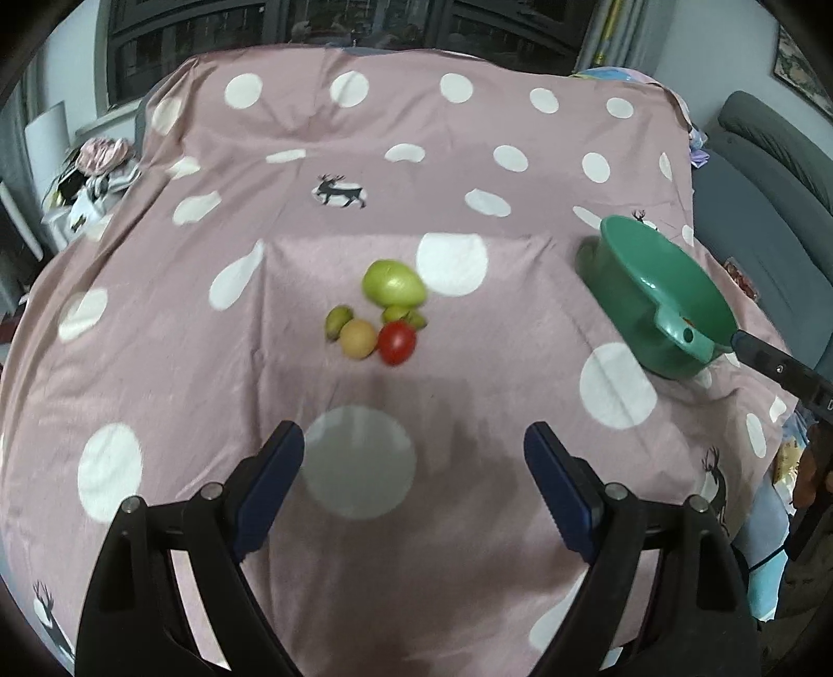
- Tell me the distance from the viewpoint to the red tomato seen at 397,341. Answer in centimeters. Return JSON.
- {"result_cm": 20.7}
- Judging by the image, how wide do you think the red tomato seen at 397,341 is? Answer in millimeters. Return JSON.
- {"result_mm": 26}
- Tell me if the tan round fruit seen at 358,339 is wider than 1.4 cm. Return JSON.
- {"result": true}
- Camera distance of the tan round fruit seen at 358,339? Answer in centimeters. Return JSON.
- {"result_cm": 20.6}
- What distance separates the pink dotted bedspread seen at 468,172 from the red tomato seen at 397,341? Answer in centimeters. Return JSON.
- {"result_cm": 37.7}
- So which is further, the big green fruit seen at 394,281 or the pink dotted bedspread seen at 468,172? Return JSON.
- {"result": "pink dotted bedspread"}
